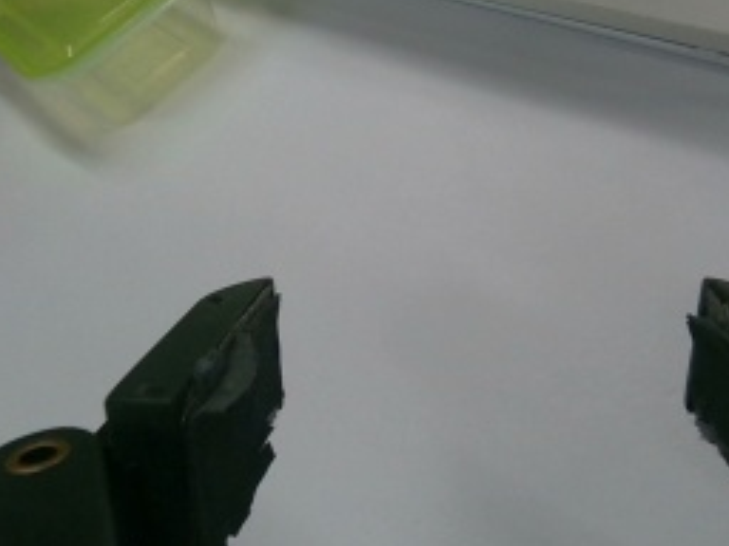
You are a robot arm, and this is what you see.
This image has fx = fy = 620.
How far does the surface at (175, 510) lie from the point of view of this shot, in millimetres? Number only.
70
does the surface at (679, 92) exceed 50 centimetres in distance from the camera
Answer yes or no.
No.
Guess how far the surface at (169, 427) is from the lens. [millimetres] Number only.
67
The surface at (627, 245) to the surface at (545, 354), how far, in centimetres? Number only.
5.0
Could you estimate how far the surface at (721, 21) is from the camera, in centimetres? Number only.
23.1
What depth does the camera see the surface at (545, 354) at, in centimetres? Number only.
20.2
